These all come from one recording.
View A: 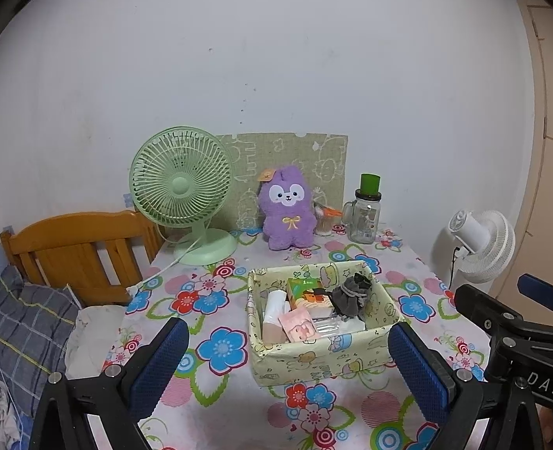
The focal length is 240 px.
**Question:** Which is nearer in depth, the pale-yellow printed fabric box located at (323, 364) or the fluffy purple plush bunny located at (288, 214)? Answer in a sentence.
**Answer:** It's the pale-yellow printed fabric box.

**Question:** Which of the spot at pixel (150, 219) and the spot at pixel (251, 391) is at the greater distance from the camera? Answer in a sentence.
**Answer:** The spot at pixel (150, 219) is further.

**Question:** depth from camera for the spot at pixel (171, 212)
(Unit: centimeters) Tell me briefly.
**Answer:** Looks like 45.5 cm.

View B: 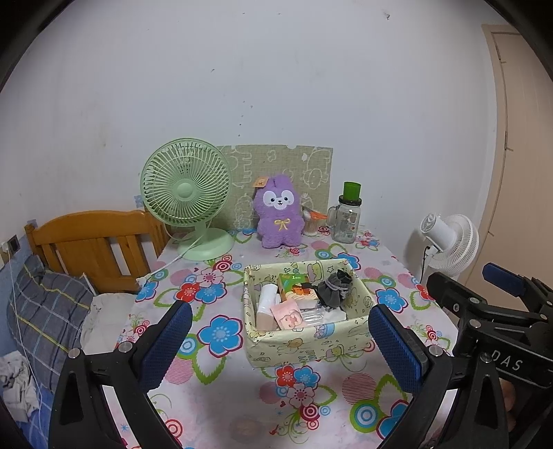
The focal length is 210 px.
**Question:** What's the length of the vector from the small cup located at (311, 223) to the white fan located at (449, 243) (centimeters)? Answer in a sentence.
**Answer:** I get 59.0 cm.

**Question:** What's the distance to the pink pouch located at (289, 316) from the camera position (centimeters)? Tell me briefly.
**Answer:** Close to 30.9 cm.

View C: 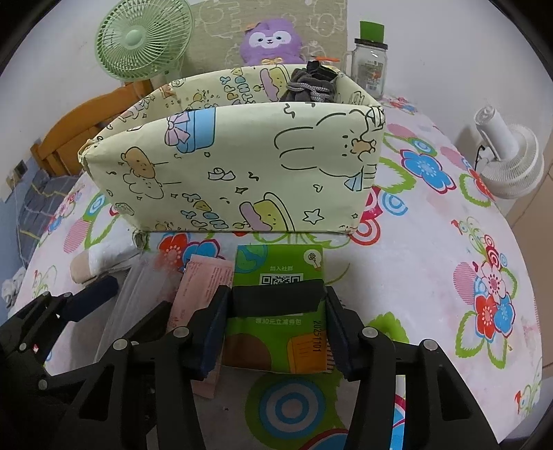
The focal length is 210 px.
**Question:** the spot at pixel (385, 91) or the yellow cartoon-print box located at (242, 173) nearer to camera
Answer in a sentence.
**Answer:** The yellow cartoon-print box located at (242, 173) is closer to the camera.

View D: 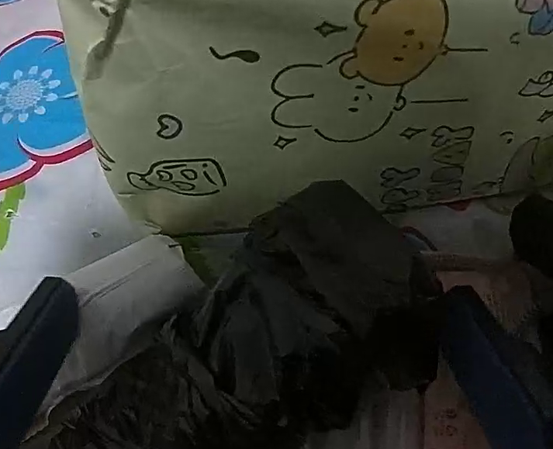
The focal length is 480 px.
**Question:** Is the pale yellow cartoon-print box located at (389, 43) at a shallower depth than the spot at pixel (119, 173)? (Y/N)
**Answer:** Y.

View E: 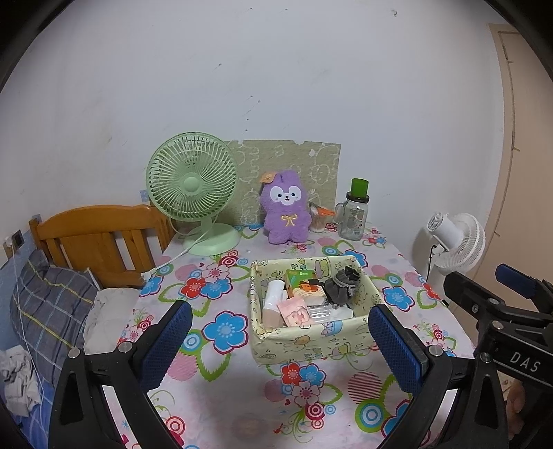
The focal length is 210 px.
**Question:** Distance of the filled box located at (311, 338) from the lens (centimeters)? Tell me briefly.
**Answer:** Depth: 25.0 cm.

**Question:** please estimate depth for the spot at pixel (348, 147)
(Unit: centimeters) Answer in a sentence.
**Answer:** The spot at pixel (348, 147) sits about 63.0 cm away.

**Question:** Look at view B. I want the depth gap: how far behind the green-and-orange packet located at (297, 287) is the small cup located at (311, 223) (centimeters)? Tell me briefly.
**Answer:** Looks like 32.5 cm.

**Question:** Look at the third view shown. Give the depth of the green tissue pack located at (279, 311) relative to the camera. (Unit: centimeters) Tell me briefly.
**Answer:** 10.1 cm.

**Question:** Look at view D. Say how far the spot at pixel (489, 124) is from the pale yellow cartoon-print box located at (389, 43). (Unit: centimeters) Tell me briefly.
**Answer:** roughly 4.8 cm

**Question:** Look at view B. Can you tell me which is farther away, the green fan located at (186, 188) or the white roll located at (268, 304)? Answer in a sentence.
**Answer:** The green fan is more distant.

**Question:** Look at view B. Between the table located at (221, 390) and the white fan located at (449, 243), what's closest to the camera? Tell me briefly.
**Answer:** The table, I think.

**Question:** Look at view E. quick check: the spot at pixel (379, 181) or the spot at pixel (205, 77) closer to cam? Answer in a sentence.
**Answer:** The spot at pixel (205, 77) is nearer.

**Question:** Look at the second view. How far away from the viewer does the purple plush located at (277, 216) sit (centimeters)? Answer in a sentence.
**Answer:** It's roughly 59.8 cm from the lens.

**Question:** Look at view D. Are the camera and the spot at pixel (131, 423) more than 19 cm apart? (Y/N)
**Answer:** N.

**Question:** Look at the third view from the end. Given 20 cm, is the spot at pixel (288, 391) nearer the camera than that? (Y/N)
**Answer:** Y.

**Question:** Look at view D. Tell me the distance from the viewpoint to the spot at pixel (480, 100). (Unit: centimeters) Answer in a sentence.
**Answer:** It's 10.3 cm away.

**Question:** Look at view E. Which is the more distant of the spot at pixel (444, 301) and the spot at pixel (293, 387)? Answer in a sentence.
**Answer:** The spot at pixel (444, 301) is the farther one.

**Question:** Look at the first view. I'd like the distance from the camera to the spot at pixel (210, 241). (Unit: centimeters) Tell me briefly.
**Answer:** Around 62.0 cm.

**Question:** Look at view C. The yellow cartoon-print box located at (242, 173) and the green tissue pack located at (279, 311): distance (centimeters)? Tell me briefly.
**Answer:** Around 7.5 cm, point to point.

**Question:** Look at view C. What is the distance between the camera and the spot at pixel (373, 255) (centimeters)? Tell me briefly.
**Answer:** Estimated at 14.4 cm.

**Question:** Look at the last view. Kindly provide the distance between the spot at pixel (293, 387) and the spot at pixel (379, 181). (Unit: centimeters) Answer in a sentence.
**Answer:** I'd say 71.1 cm.

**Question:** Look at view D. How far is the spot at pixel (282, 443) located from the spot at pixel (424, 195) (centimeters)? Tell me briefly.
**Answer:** Approximately 8.6 cm.

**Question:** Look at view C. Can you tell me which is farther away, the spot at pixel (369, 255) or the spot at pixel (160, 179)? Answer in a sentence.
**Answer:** The spot at pixel (369, 255) is farther.

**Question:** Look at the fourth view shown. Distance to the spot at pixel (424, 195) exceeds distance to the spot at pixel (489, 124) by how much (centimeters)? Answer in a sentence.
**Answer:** It's 2.9 cm farther away.

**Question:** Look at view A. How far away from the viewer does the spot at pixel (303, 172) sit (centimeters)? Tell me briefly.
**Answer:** Maybe 68.5 cm.

